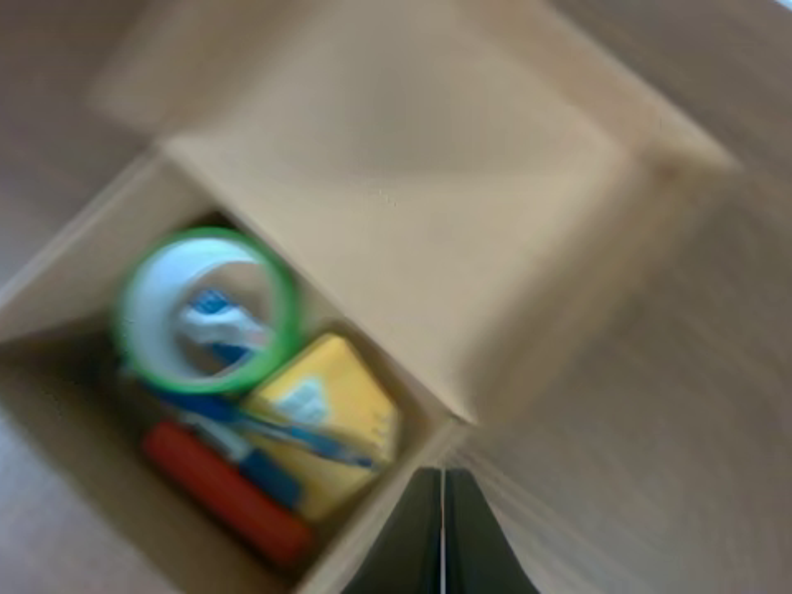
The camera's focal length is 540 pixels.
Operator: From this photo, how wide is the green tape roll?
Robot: 0.094 m.
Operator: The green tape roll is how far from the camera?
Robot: 0.310 m.
